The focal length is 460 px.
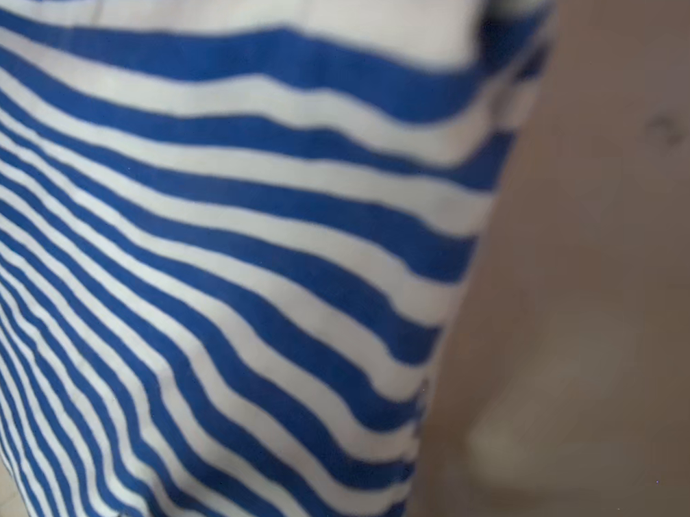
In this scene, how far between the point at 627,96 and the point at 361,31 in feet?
0.10

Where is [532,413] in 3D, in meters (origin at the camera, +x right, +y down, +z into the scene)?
(0.026, 0.022, 0.075)

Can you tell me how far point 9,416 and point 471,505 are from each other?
167 mm

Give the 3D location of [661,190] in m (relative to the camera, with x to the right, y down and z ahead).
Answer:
(0.034, -0.007, 0.062)

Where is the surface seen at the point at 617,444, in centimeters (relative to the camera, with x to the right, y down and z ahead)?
(3.4, 2.3, 7.0)

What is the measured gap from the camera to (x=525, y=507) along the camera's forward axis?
7.8cm

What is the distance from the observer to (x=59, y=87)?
82 millimetres

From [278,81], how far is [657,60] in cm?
4.1

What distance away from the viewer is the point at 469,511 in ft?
0.27

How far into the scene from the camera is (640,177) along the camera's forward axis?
6.3 cm

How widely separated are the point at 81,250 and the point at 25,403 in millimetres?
87

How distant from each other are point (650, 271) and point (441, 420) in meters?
0.04

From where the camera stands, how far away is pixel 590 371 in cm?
7.0

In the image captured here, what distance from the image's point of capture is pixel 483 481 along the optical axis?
0.08 m

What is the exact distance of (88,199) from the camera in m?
0.09

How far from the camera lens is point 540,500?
0.251ft

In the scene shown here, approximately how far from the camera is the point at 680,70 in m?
0.06
